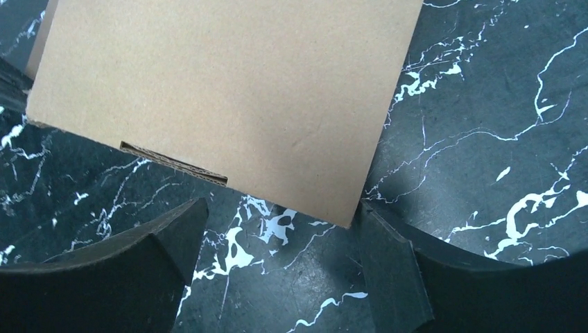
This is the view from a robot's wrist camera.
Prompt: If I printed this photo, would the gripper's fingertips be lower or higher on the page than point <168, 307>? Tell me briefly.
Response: The gripper's fingertips are higher in the photo.

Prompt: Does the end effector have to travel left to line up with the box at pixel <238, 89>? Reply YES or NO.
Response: YES

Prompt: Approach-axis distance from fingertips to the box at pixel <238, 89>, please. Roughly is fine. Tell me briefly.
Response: Approximately 4 centimetres.

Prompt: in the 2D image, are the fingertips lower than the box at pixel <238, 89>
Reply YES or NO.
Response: YES.

